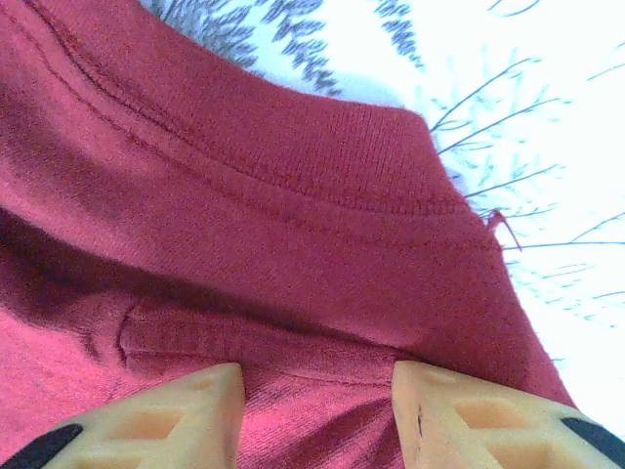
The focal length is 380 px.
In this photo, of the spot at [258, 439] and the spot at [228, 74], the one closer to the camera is the spot at [228, 74].
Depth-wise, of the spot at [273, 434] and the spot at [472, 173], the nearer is the spot at [472, 173].
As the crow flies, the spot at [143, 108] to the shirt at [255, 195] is 0.031 metres.
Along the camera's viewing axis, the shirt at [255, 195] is 0.085 metres out.
